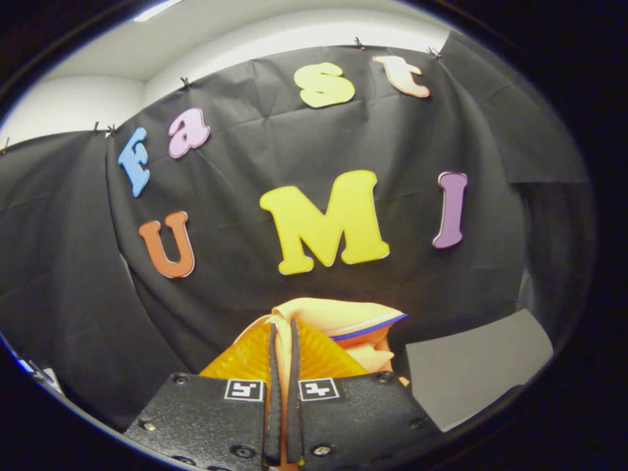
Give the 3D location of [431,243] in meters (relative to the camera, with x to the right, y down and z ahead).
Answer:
(0.397, 0.027, 0.627)

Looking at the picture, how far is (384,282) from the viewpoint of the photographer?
663 millimetres

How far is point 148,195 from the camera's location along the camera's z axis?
2.187 ft

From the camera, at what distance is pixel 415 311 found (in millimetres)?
682

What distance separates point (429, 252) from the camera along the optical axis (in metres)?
0.634

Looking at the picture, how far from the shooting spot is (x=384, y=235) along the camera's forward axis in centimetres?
62.9

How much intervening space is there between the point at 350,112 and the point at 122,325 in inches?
52.81

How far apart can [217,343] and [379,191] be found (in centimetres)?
98.4

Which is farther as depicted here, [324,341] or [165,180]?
[165,180]

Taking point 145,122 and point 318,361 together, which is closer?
point 318,361

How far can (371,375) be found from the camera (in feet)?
0.221

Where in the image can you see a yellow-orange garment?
(343, 318)

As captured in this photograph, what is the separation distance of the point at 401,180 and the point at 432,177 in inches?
4.53

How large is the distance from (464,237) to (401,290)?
12.65 inches

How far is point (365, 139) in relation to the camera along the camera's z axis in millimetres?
577

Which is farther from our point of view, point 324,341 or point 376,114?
point 376,114

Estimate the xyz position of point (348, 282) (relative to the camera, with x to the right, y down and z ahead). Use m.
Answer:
(0.117, 0.176, 0.669)

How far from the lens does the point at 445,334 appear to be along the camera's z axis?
684mm
